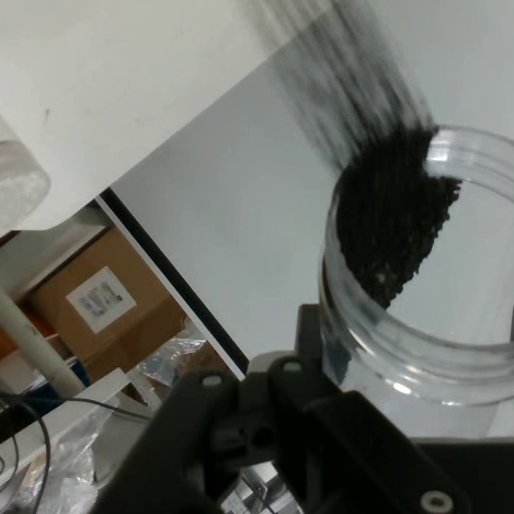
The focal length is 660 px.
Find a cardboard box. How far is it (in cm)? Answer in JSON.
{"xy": [106, 305], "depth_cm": 134.3}
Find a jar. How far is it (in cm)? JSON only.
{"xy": [9, 184], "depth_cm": 27.2}
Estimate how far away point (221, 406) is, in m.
0.133
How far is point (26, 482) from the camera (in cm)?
94.9
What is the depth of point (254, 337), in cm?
117.6
